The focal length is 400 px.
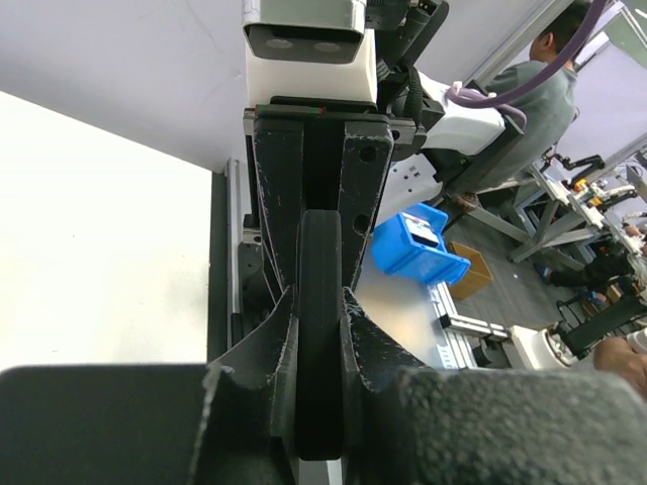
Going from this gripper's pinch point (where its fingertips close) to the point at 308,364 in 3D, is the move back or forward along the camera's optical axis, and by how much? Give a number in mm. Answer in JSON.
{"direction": "back", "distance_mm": 44}

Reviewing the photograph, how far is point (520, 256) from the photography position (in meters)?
4.13

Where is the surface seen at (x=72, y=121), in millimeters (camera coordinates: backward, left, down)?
(-603, 390, -196)

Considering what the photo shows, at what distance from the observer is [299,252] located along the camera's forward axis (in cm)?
12.6

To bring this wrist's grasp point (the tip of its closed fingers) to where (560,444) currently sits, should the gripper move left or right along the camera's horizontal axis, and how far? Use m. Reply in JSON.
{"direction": "right", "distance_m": 0.020}

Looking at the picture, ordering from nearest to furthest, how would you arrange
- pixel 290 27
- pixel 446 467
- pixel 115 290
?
pixel 446 467 → pixel 290 27 → pixel 115 290

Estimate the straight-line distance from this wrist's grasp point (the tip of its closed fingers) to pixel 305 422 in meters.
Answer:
0.06

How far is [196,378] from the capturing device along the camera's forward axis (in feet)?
0.12

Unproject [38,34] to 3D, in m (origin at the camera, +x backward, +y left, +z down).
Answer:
(-0.559, 0.408, -0.305)

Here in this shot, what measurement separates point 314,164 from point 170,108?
59.8 centimetres

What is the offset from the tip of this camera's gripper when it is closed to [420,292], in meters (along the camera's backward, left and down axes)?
(-0.786, -0.224, 0.086)

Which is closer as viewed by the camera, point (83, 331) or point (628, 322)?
point (83, 331)

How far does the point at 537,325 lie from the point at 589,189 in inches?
49.62

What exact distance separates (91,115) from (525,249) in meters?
4.28

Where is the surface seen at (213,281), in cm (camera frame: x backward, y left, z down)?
(-59.7, 16.8, 4.9)

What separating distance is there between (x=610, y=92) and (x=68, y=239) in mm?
4385

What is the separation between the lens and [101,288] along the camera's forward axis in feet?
1.59

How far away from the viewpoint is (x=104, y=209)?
21.63 inches

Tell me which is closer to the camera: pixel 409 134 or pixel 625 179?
pixel 409 134

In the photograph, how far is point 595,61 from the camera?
349.6 centimetres

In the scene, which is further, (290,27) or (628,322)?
(628,322)

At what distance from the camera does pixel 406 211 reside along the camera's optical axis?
93.4 cm

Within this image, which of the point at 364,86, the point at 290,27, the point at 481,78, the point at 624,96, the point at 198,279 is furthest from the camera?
the point at 624,96

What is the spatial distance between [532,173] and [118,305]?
3.34 m

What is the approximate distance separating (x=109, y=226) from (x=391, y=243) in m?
0.54

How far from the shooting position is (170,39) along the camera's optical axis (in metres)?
0.59

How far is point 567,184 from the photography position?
3.25m
